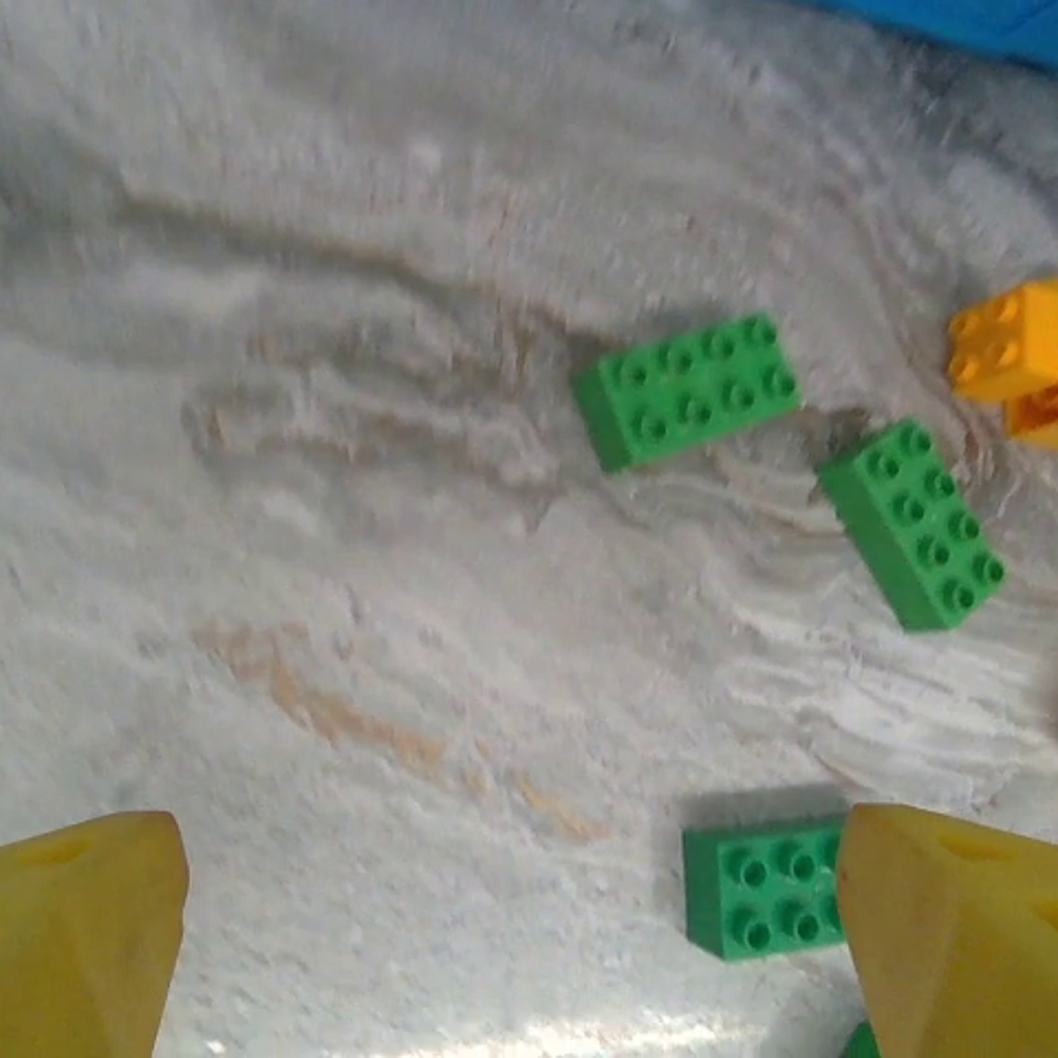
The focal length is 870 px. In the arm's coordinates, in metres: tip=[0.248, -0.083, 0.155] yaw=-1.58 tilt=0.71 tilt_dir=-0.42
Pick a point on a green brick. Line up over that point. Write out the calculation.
Green brick: at (765, 887)
Where the gripper would land: (329, 767)
Gap right in the picture ≈ 0.118 m
Gap up in the picture ≈ -0.034 m
Picture right, in the arm's axes = (cos(yaw), sin(yaw)) = (cos(-1.58), sin(-1.58)) = (-0.009, -1.000)
Picture up, in the arm's axes = (-sin(yaw), cos(yaw)) = (1.000, -0.009)
Move = gap right × picture right + gap up × picture up = 0.118 × (-0.009, -1.000) + (-0.034) × (1.000, -0.009) = (-0.035, -0.118) m
Target = tip + move = (0.248, -0.083) + (-0.035, -0.118) = (0.213, -0.201) m
Length of the move = √((-0.035)² + (-0.118)²) = 0.123 m
Lined up already (within 0.02 m)? 0.123 ≥ 0.02, so no
